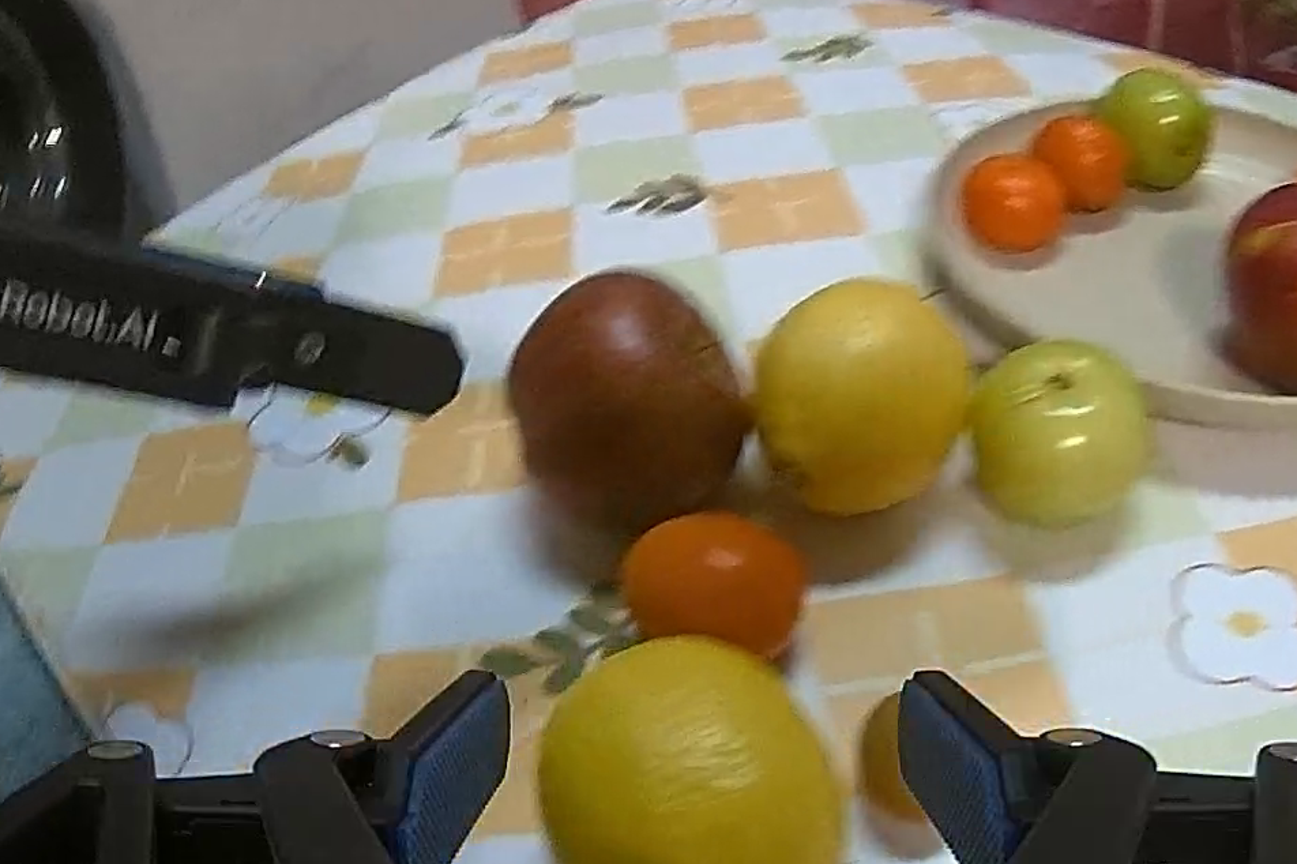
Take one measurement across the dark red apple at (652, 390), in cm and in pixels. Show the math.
Actual size ≈ 5.8 cm
Edges: (520, 448), (730, 356)
Size in the image = sqrt((730 - 520)^2 + (448 - 356)^2) = 229 px
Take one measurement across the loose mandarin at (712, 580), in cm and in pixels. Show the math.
Actual size ≈ 4.2 cm
Edges: (623, 561), (805, 600)
Size in the image = sqrt((805 - 623)^2 + (600 - 561)^2) = 186 px
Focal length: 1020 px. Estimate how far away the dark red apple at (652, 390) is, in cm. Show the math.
Distance from the camera = focal length * actual size / size in the image = 1020 * 5.8 / 229 = 25.8 cm
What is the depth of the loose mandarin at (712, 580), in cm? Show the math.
Distance from the camera = focal length * actual size / size in the image = 1020 * 4.2 / 186 = 23.0 cm
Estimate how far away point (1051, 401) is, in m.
0.232
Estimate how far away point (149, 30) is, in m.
1.151
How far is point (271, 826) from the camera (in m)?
0.076
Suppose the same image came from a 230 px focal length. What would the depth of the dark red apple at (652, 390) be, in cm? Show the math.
Distance from the camera = focal length * actual size / size in the image = 230 * 5.8 / 229 = 5.8 cm
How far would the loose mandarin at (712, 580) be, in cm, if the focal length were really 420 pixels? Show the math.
Distance from the camera = focal length * actual size / size in the image = 420 * 4.2 / 186 = 9.5 cm
